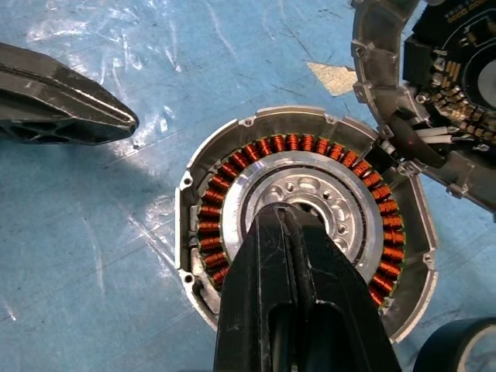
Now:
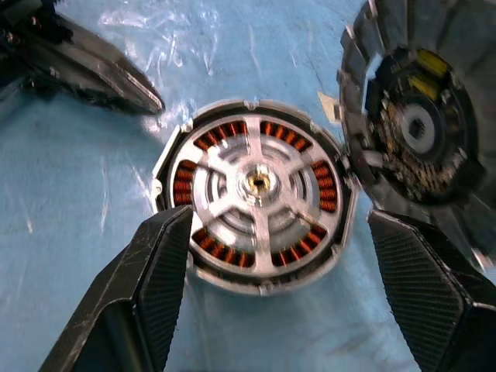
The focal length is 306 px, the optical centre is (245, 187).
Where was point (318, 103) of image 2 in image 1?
[311, 74]
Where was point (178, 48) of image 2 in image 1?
[132, 48]
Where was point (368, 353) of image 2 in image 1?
hidden
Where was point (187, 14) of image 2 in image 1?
[132, 6]
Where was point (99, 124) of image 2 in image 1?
[63, 163]
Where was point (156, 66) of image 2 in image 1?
[112, 75]
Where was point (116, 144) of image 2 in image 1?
[91, 182]
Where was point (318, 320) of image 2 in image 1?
hidden
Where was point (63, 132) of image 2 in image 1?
[22, 185]
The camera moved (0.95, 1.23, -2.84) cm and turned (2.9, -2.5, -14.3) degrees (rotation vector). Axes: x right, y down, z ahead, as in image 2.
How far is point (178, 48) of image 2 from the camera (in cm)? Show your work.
Same point in image 1: (132, 48)
Lens distortion: small
Without the rotation = (132, 48) rotated by (-2.9, 2.5, 14.3) degrees = (184, 47)
Disparity in x = 184 - 178 = 6 px, too small to triangulate
Depth by eye ~ 20.8 cm
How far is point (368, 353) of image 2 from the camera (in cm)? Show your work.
Same point in image 1: hidden, so can't triangulate
Depth by eye ~ 14.5 cm
